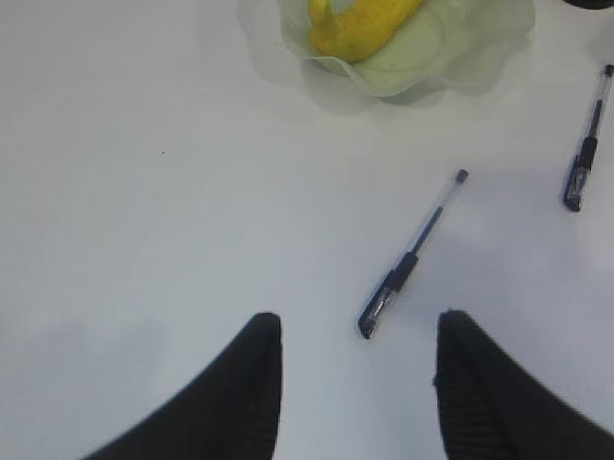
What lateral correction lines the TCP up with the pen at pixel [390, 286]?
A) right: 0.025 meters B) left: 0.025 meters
A
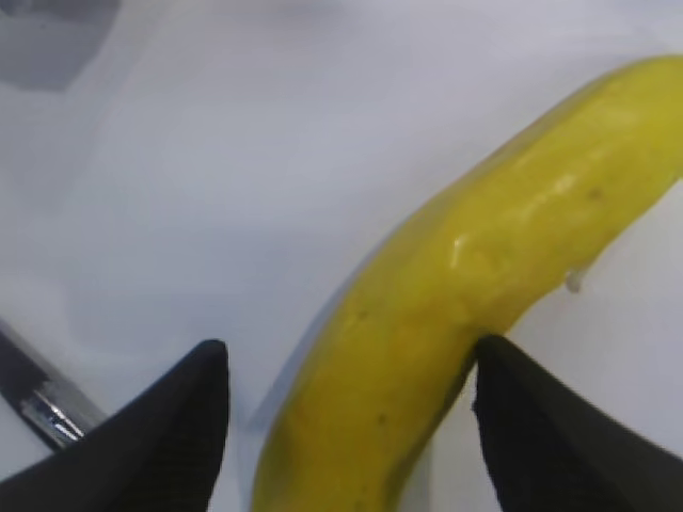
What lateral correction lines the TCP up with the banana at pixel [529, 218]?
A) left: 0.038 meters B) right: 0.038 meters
B
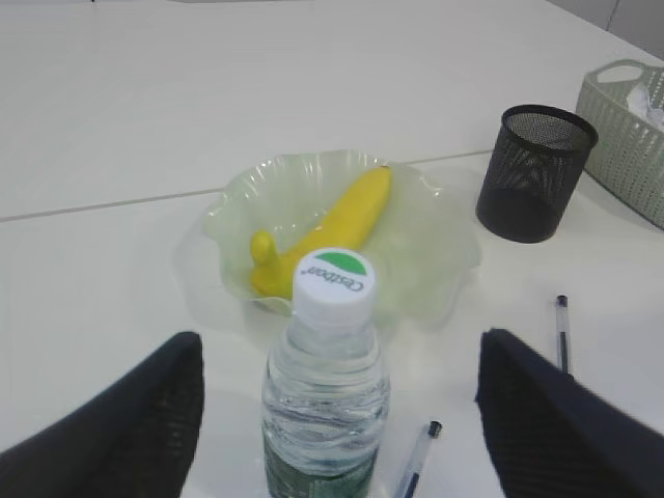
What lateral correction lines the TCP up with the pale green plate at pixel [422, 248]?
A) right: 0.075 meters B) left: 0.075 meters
A
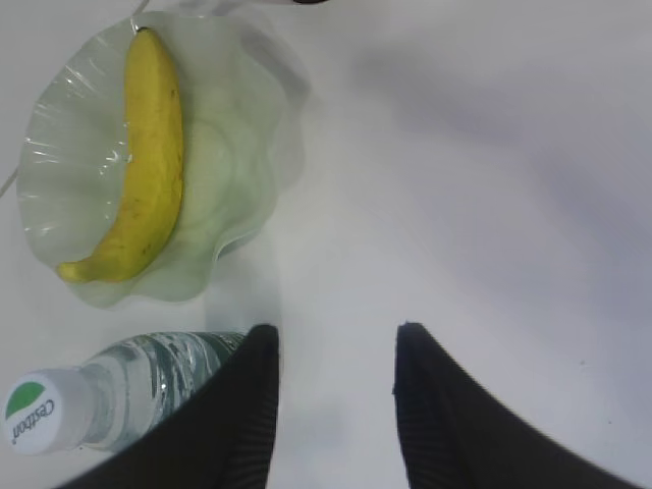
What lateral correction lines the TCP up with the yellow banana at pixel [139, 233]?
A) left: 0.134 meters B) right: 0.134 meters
A
